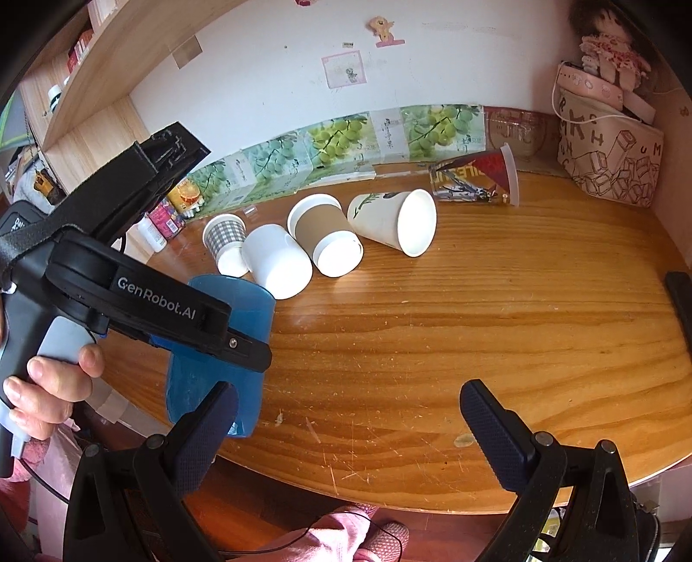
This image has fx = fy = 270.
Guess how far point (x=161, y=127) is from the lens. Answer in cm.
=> 44.8
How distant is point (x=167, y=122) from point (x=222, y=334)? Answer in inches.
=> 28.3
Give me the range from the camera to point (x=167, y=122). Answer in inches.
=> 17.1
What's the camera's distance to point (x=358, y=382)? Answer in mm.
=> 217
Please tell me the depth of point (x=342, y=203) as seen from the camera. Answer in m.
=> 0.400
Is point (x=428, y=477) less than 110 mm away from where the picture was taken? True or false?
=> False
